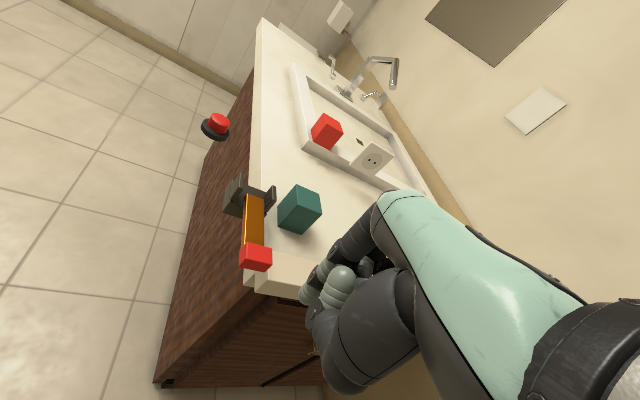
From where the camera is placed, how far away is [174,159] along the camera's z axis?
1600 mm

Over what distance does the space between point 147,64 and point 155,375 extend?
6.679 feet

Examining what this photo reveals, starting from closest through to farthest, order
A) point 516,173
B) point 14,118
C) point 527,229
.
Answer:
1. point 527,229
2. point 516,173
3. point 14,118

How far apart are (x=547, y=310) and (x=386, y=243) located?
0.058 meters

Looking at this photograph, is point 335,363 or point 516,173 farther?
point 516,173

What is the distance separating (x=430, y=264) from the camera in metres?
0.087

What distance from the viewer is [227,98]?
239.2 cm

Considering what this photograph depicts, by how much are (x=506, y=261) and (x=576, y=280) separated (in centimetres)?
88.8

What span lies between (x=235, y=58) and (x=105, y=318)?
2074 millimetres

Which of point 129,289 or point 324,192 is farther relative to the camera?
point 129,289

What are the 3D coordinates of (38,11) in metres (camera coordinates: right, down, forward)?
(-1.715, -1.148, 1.681)

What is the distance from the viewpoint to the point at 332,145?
704 mm

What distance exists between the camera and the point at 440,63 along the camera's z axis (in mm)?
1358

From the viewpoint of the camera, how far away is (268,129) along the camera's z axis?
66.3 cm

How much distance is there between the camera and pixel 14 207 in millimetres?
1001

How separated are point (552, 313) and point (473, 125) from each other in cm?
121.4

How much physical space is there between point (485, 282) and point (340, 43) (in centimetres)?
262.3

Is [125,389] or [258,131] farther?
[125,389]

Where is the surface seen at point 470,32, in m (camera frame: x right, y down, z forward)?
(0.688, -0.766, 1.261)

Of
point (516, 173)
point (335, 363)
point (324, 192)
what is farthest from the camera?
point (516, 173)

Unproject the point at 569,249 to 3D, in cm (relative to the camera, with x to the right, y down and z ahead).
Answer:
(66.5, 13.2, 73.5)

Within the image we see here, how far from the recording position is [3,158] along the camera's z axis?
1.077m

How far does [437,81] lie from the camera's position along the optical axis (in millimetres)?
1334
